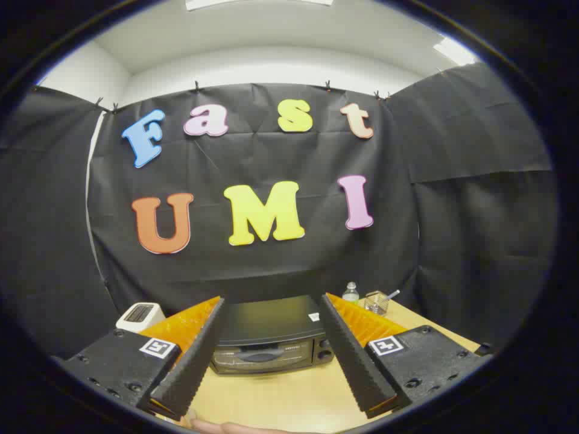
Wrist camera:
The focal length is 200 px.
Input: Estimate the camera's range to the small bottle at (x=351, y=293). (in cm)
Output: About 63.5 cm from the camera.
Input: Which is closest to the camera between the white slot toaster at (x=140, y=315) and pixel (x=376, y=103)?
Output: Pretty sure it's the white slot toaster at (x=140, y=315).
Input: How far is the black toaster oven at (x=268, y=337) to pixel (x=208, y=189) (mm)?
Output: Around 728 mm, point to point.
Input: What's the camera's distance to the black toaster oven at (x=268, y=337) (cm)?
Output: Close to 37.4 cm.
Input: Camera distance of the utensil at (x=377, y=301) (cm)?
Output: It's 69.6 cm away.
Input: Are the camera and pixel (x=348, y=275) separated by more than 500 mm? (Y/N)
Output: Y.
